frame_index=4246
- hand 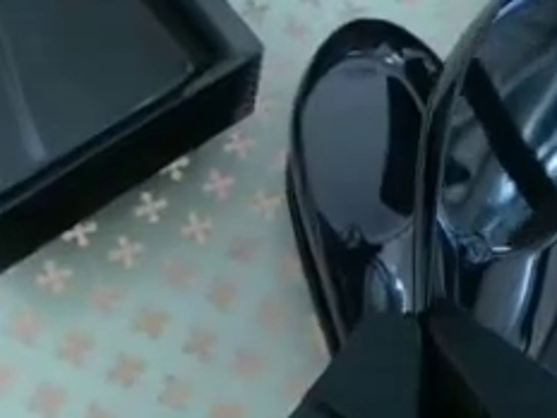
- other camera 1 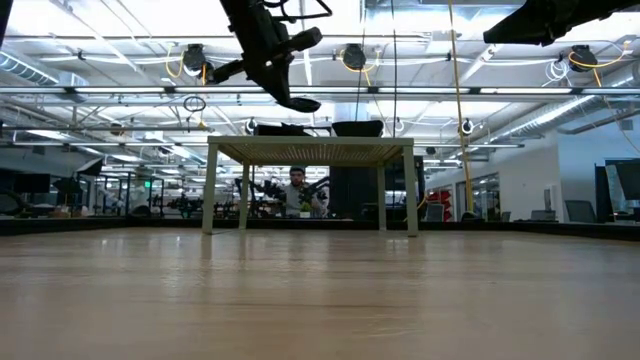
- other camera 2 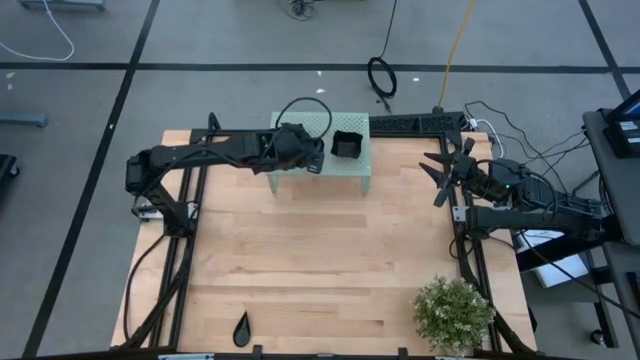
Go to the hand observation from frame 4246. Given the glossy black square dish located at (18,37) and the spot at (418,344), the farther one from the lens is the glossy black square dish located at (18,37).
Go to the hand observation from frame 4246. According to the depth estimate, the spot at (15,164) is 14 centimetres from the camera.
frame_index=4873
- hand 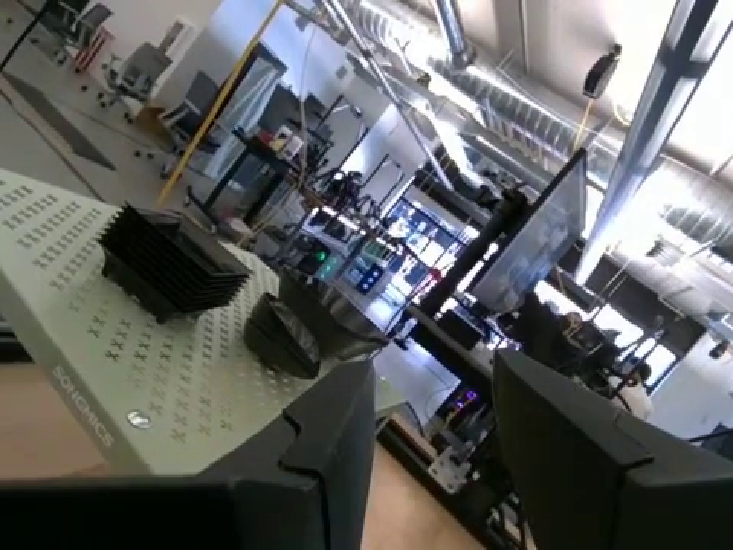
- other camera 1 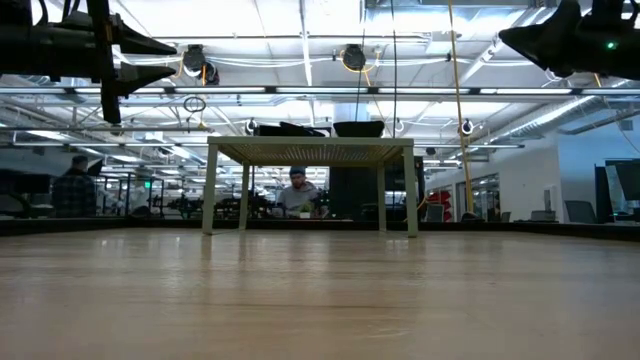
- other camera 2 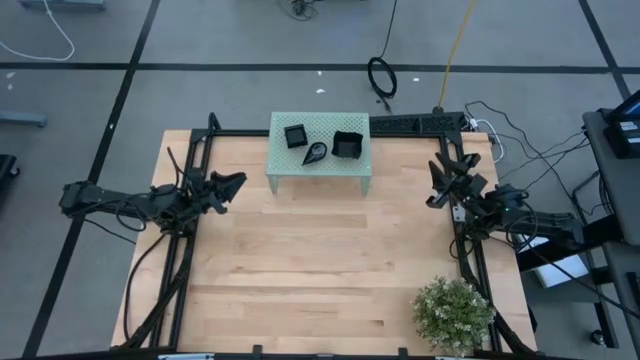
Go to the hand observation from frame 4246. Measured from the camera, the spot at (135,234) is 17 centimetres away.
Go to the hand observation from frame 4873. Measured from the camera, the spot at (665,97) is 224 centimetres away.
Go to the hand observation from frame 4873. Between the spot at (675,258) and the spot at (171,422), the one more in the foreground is the spot at (171,422).
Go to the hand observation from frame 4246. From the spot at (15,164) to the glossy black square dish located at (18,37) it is 3 centimetres.
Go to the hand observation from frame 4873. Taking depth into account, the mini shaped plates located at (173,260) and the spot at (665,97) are 261 centimetres apart.
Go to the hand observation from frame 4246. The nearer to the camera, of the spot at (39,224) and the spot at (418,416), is the spot at (418,416).
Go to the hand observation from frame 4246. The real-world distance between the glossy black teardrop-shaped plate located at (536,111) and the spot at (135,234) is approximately 9 centimetres.
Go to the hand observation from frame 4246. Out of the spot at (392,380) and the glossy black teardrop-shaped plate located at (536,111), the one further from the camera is the glossy black teardrop-shaped plate located at (536,111).
